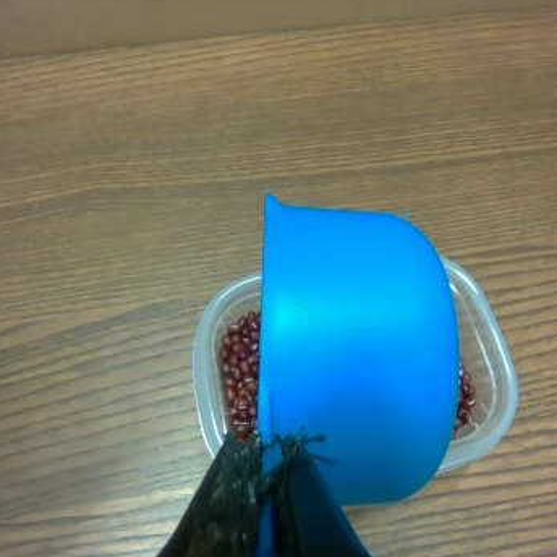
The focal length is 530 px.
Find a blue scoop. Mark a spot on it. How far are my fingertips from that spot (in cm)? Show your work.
Where the fingertips would meet: pixel (276, 470), depth: about 9.5 cm
Blue scoop: pixel (358, 327), depth: about 10.9 cm
Forward = object depth - fingertip depth = 10.9 - 9.5 = 1.4 cm
Right of the fingertips: about 1.7 cm
Down from the fingertips: about -2.4 cm
Straight-line distance = sqrt(forward^2 + right^2 + down^2) = sqrt(1.4^2 + 1.7^2 + (-2.4)^2) = 3.3 cm
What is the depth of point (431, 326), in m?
0.110
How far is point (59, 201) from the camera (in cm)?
38.8
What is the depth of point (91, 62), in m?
0.452
